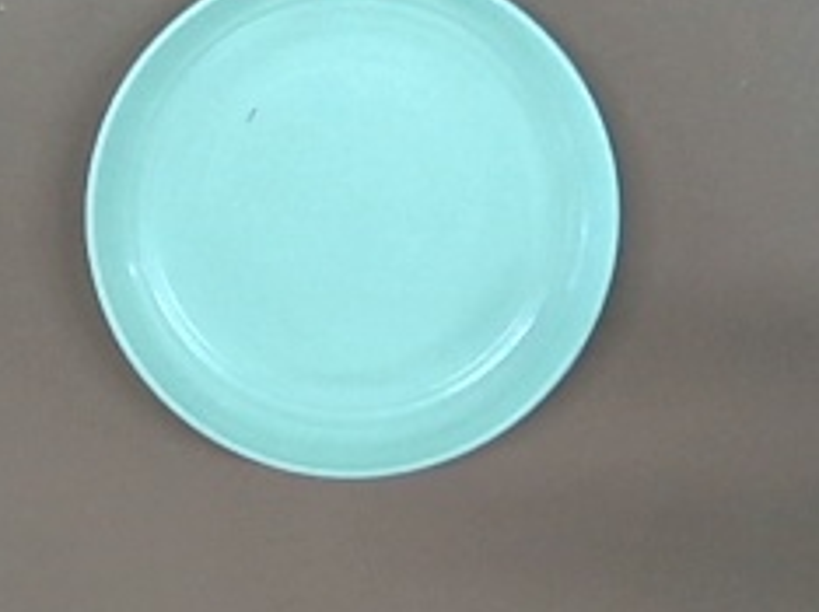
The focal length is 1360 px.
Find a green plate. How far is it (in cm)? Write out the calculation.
Location: (355, 218)
Edge pixels: (85, 216), (621, 216)
Span in the image = 621 - 85 = 536 px
True span ≈ 20.0 cm
Depth = focal length · true span / span in the image = 1360 · 20.0 / 536 = 50.7 cm
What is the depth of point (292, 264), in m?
0.531
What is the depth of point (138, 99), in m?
0.500
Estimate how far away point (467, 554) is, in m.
0.562
